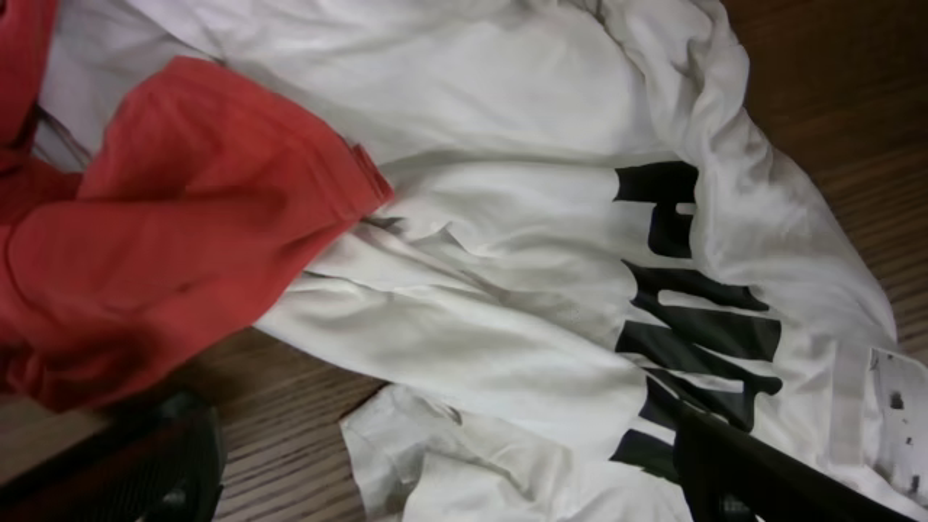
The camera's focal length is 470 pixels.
What's the left-right separation from the fingertips to the red fabric at (x=160, y=247)? Reply in plain English.
=> Just about 0.115 m to the left.
Please estimate how far the red fabric at (x=160, y=247) lies ahead of the gripper tips along its pointing axis. Reply in plain English.
=> 0.091 m from the fingertips.
